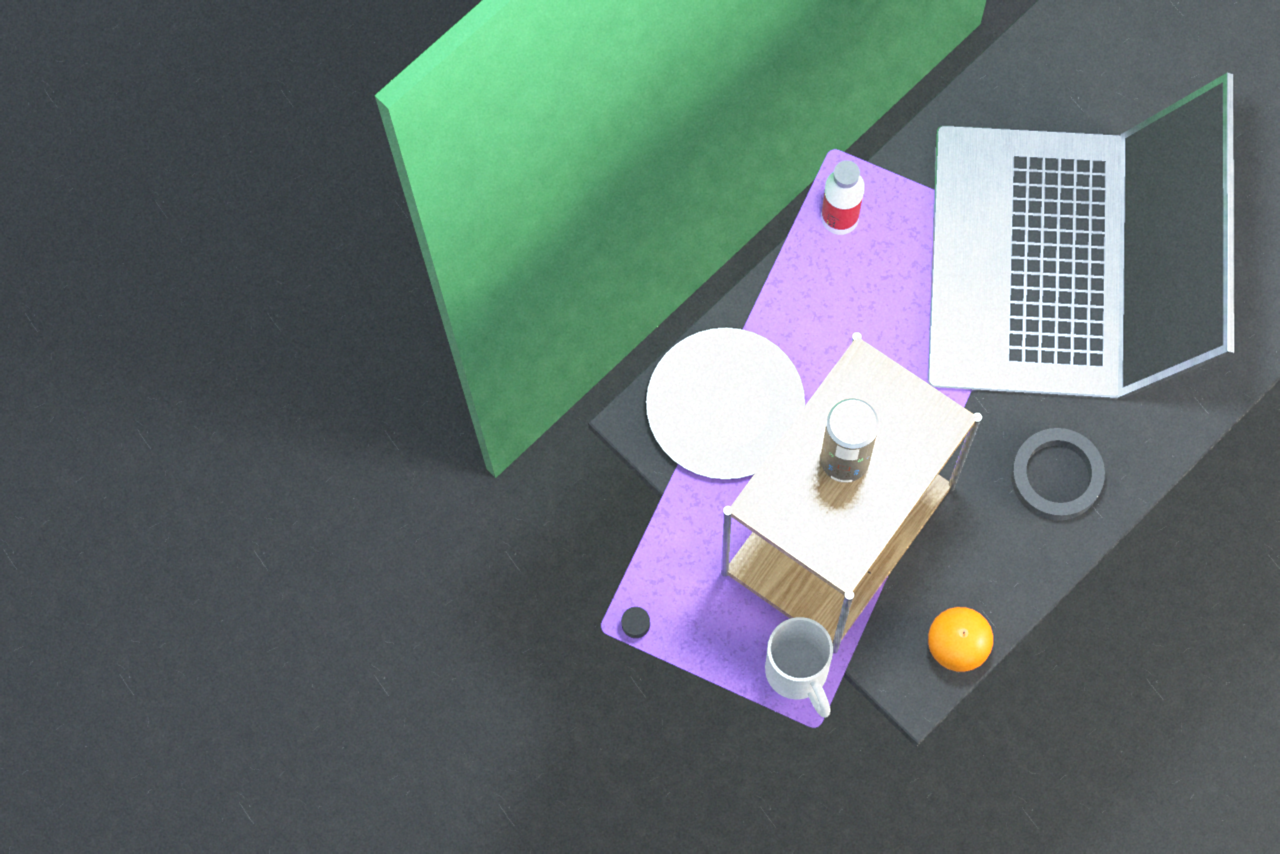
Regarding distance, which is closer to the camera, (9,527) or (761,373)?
(761,373)

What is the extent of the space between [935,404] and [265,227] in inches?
62.53

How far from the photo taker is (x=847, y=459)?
2455mm

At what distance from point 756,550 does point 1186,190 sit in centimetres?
64.8

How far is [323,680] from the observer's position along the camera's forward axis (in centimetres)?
361.8

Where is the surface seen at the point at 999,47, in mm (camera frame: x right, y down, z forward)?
(445, -470, 2991)

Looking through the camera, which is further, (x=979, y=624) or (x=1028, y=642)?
(x=1028, y=642)

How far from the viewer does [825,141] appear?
3.723 metres

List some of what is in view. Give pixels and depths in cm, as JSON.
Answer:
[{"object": "plate", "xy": [723, 401], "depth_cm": 285.9}, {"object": "laptop", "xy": [1084, 253], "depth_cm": 289.4}]

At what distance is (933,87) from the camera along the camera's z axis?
12.727 feet

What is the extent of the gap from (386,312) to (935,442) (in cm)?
143.8

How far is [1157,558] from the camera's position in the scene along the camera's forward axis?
364.4cm

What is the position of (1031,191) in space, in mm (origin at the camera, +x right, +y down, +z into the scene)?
(473, -285, 2919)

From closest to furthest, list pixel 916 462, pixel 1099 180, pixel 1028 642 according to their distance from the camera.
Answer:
pixel 916 462 → pixel 1099 180 → pixel 1028 642

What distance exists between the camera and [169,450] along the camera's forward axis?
3.729 m

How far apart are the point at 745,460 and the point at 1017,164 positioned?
0.500 m

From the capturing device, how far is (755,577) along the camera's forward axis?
278.2 centimetres

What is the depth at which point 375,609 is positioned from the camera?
3648 mm
